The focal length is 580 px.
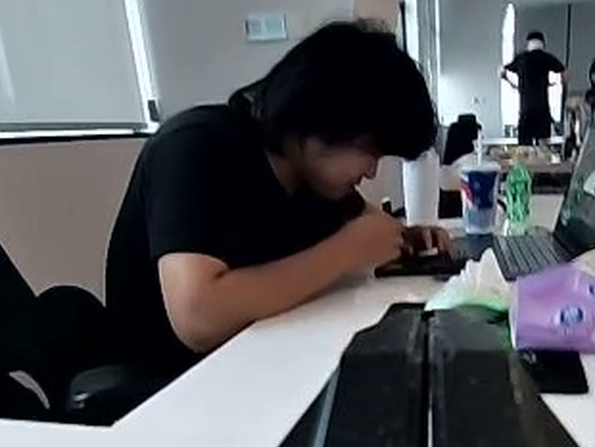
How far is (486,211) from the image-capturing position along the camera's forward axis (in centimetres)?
119.6

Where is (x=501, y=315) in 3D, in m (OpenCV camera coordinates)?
(0.246, 0.110, 0.667)

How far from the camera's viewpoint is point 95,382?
0.770m

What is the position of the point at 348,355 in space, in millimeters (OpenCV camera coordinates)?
(7, 18, 78)

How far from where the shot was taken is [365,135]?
0.877 m

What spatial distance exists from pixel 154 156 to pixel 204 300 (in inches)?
9.42

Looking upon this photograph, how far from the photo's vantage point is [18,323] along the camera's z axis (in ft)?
3.418

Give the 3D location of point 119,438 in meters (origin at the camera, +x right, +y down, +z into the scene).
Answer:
(-0.140, 0.174, 0.492)

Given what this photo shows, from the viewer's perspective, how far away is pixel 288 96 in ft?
2.928

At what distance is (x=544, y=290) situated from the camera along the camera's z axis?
58.4cm

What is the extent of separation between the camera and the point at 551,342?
0.567m

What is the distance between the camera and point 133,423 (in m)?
0.518

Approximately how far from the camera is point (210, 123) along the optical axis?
2.932 ft
